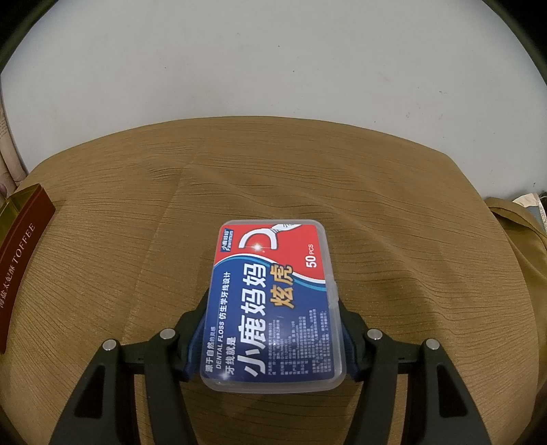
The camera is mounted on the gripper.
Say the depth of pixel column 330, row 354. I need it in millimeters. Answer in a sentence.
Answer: Seen from the camera, pixel column 330, row 354 lies at a depth of 73 millimeters.
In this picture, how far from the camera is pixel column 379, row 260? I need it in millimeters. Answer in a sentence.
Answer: Along the camera's viewing axis, pixel column 379, row 260 is 136 millimeters out.
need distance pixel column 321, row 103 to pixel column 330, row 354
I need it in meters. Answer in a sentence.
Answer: Pixel column 330, row 354 lies at a distance from pixel column 321, row 103 of about 0.375 meters.
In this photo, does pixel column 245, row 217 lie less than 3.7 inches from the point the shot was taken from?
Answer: No.
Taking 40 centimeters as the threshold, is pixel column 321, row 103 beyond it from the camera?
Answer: No.
